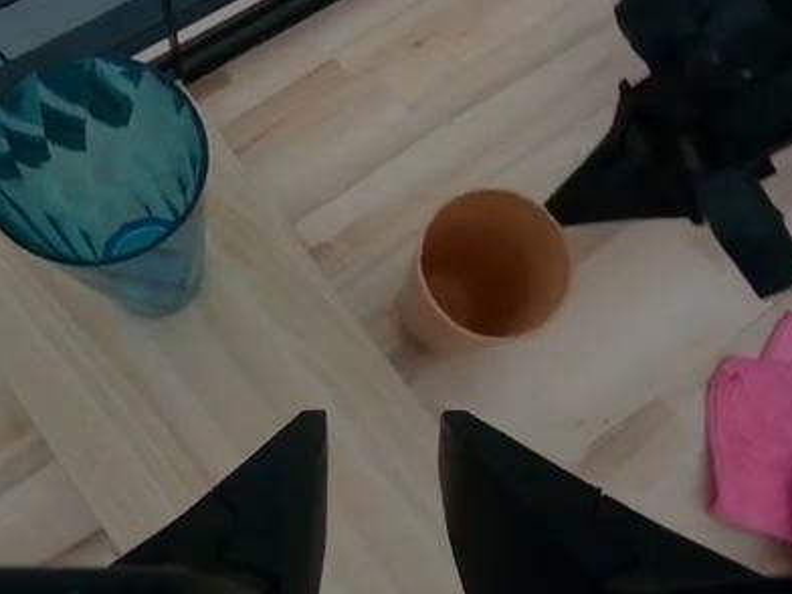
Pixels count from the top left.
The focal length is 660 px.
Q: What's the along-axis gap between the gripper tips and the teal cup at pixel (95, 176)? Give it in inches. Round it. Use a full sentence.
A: In the gripper's forward direction, the gap from the tips to the teal cup at pixel (95, 176) measures 10 in.
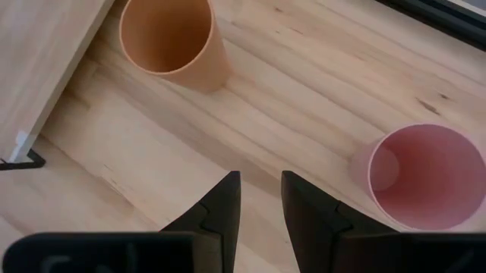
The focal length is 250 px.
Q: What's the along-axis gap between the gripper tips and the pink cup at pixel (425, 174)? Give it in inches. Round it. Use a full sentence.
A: In the gripper's forward direction, the gap from the tips to the pink cup at pixel (425, 174) measures 4 in.
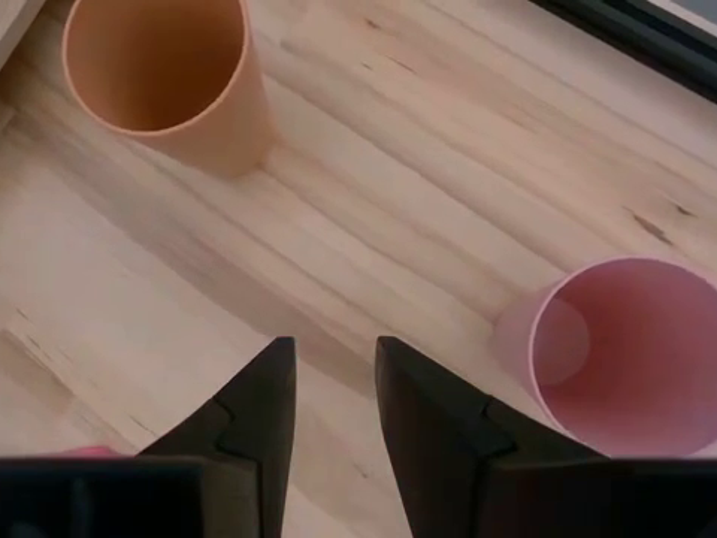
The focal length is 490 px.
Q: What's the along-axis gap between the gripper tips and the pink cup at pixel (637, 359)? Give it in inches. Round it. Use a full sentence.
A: In the gripper's forward direction, the gap from the tips to the pink cup at pixel (637, 359) measures 5 in.
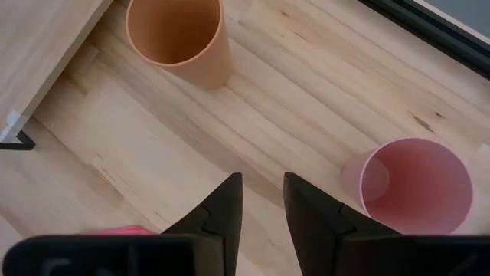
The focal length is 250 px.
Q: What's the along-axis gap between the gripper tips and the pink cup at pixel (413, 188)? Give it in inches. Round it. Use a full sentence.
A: In the gripper's forward direction, the gap from the tips to the pink cup at pixel (413, 188) measures 5 in.
